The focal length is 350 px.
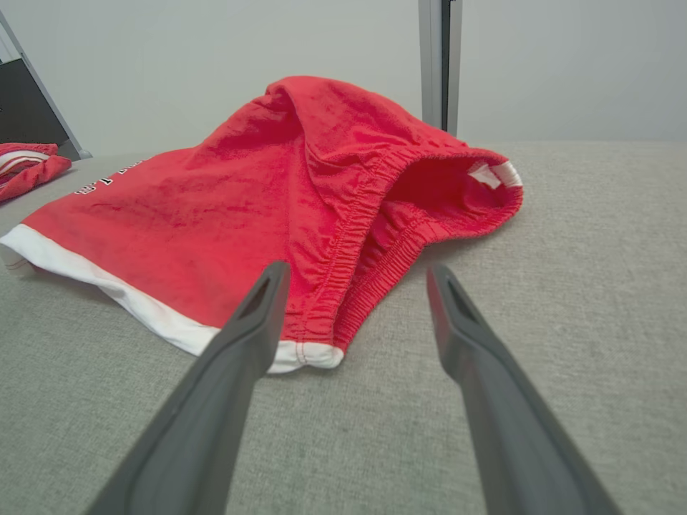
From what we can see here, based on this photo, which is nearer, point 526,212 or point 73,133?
point 526,212

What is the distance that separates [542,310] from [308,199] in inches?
5.56

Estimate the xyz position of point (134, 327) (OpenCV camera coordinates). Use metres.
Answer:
(-0.127, 0.043, 0.216)

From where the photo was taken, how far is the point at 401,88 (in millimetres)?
614

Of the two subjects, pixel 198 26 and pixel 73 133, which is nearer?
pixel 198 26

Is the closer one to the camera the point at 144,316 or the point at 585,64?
the point at 144,316

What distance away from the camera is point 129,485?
0.054m

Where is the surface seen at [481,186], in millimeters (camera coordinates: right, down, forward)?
(94, -49, 233)

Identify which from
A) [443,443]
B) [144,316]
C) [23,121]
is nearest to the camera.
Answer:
[443,443]

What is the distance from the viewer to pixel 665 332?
152mm

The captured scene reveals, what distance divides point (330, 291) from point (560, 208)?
17.8cm

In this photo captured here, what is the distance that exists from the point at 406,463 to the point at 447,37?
621 millimetres

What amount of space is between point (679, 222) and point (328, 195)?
0.225 metres

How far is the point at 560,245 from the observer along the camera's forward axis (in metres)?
0.206

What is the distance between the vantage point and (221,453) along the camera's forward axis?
64 millimetres

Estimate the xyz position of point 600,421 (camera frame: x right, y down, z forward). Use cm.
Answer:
(10.3, 6.6, 13.2)

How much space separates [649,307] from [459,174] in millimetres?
127

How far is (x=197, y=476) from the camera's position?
0.057 meters

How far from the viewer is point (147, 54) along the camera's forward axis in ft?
2.419

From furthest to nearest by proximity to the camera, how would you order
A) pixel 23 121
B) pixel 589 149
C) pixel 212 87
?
pixel 23 121
pixel 212 87
pixel 589 149

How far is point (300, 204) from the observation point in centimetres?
20.5

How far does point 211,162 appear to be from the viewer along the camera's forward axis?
24.6 cm

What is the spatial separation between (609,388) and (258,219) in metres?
0.203
